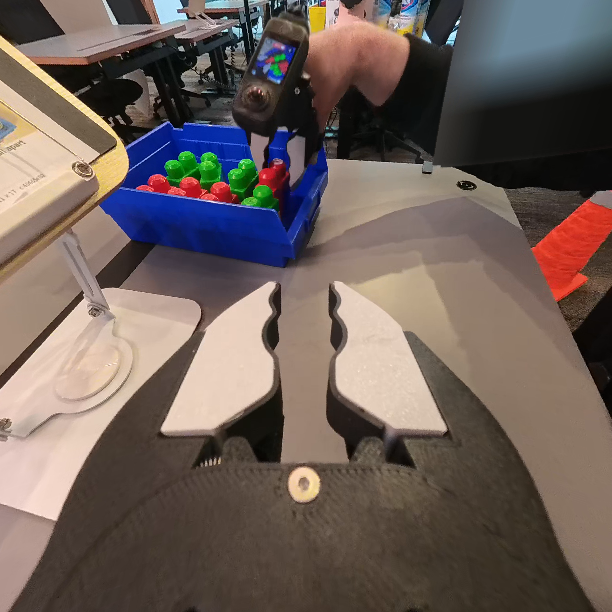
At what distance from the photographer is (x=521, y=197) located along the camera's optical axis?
6.018 ft

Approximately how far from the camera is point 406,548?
41 millimetres

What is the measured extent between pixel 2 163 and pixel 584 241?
65.48 inches

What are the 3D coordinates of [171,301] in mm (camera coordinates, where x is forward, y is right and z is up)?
(334, -176, 6)

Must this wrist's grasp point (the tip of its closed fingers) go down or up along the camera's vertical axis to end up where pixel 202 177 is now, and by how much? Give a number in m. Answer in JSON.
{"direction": "up", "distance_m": 0.193}

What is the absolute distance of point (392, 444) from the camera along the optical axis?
6.2 cm

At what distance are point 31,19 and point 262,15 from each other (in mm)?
3432

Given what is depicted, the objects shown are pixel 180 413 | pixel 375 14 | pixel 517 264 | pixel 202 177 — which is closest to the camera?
pixel 180 413

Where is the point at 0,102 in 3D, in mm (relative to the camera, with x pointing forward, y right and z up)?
(183, -217, 145)

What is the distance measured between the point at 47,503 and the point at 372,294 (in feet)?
1.214

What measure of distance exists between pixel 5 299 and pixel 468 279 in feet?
2.069

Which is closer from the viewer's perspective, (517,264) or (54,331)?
(54,331)

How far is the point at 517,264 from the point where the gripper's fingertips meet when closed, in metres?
0.371

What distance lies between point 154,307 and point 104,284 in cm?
10.0

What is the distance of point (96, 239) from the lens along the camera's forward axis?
1.386 ft

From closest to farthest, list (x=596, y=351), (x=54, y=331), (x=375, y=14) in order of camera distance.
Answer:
(x=596, y=351) → (x=54, y=331) → (x=375, y=14)

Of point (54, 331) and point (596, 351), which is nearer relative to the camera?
point (596, 351)

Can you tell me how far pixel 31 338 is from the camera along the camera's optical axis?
0.311 meters

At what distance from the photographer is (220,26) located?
2551 mm

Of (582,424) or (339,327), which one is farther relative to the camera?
(582,424)

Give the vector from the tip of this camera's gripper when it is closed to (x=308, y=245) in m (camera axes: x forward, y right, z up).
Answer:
(0.256, 0.004, 0.084)

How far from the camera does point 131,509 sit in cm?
4.9

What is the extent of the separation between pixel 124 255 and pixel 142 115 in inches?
140.11

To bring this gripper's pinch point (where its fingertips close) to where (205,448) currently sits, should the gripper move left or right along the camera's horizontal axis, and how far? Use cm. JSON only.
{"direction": "left", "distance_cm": 2.3}

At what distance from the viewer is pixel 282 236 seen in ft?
1.026

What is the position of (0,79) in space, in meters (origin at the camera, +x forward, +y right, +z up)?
(0.187, -0.222, 0.164)

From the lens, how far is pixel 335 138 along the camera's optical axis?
2.395 metres
